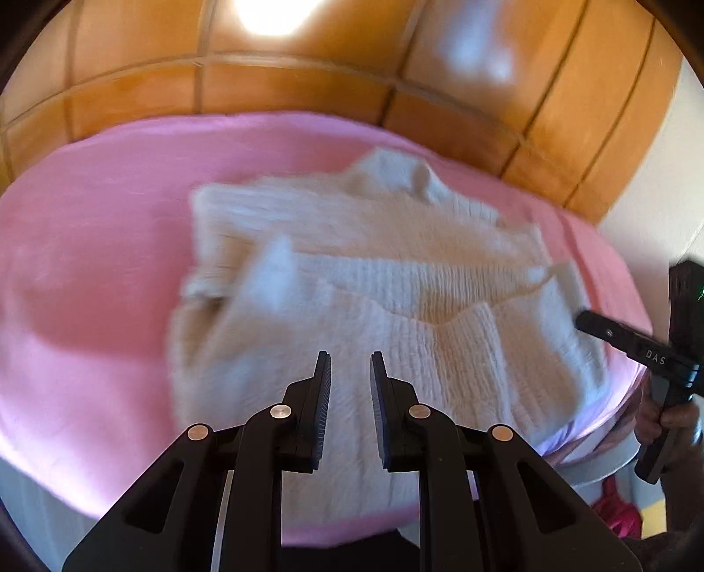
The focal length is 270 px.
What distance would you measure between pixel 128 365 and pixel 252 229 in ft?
0.461

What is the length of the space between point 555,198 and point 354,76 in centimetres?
72.2

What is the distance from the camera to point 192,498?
4.0 cm

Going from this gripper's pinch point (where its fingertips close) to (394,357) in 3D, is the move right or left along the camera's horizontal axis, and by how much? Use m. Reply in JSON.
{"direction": "right", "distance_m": 0.027}

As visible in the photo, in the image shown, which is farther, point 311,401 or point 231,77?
point 231,77

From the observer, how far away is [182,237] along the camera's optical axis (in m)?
0.191

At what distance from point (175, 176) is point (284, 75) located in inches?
11.81

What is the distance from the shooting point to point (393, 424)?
78mm

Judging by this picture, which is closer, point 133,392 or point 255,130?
point 133,392

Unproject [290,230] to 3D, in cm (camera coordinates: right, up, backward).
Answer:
(-5.2, 5.0, -21.6)

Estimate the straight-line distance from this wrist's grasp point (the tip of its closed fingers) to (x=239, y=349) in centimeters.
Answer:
6.5

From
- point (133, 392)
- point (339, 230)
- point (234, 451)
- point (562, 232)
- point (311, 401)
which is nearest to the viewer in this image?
point (234, 451)

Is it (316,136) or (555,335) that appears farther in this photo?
(316,136)

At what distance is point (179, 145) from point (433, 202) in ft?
1.160

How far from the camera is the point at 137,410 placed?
4.17 inches

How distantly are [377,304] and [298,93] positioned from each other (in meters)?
0.448

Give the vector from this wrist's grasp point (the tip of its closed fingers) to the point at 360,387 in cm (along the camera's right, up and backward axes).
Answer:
(0.4, -2.1, -2.1)

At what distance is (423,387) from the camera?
0.526 ft

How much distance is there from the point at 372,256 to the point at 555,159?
749 mm

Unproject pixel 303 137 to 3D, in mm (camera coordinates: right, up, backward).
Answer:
(-79, 245, -377)

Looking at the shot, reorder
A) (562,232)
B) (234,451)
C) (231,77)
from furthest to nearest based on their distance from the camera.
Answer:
1. (562,232)
2. (231,77)
3. (234,451)

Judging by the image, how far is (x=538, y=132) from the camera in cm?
49.6

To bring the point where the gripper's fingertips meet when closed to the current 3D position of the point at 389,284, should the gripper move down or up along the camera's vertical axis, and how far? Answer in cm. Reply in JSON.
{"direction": "up", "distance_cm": 4.0}

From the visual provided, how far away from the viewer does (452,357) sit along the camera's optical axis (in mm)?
182

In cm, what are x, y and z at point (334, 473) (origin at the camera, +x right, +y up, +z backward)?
(-0.9, -9.1, -11.3)

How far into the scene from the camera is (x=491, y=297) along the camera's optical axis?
9.35 inches

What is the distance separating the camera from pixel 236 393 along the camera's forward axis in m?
0.126
